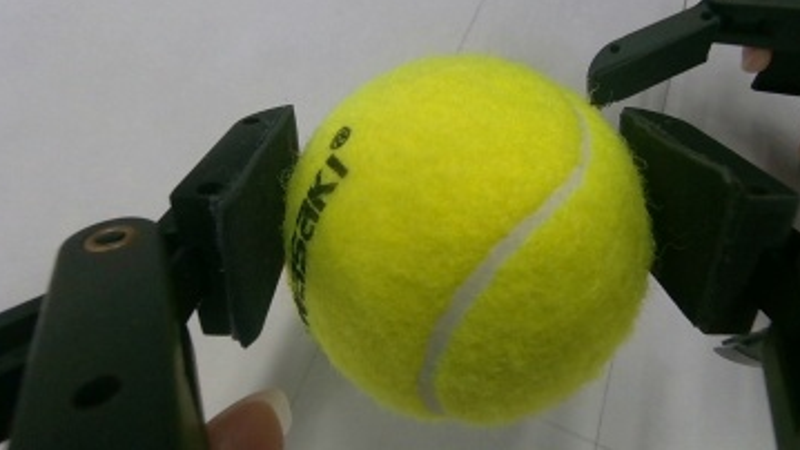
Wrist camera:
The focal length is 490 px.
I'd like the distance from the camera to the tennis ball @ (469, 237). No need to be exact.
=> The depth is 3 inches.
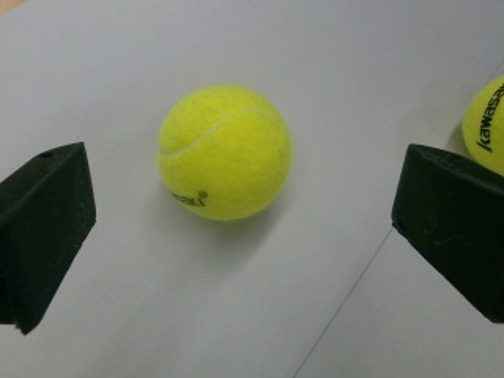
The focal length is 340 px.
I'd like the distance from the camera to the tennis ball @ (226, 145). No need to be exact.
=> The depth is 6 inches.
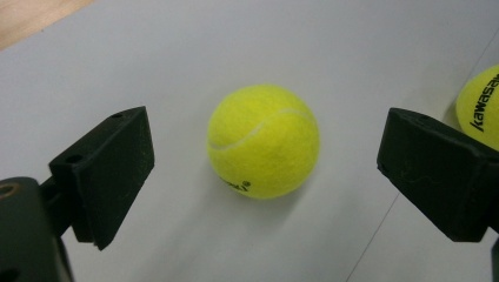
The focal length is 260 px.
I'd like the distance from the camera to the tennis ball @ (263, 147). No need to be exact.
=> The depth is 5 inches.
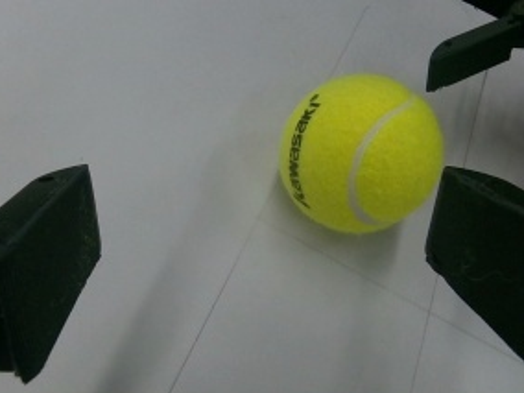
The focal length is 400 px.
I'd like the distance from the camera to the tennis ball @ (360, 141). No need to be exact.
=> The depth is 6 inches.
